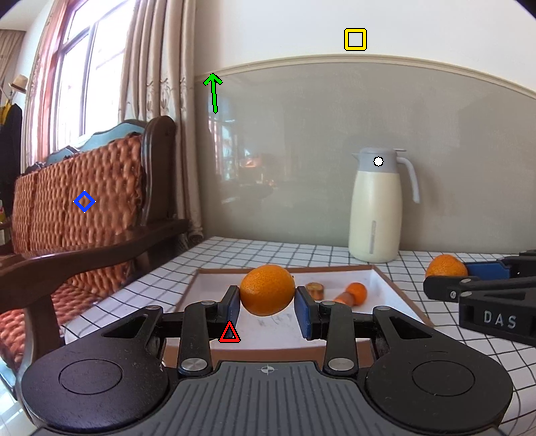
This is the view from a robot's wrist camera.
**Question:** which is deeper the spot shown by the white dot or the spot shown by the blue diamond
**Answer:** spot shown by the blue diamond

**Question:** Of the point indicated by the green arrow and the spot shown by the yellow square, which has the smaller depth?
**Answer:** spot shown by the yellow square

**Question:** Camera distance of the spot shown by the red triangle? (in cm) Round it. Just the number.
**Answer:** 10

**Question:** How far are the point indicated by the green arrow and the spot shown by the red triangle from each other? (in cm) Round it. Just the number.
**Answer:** 86

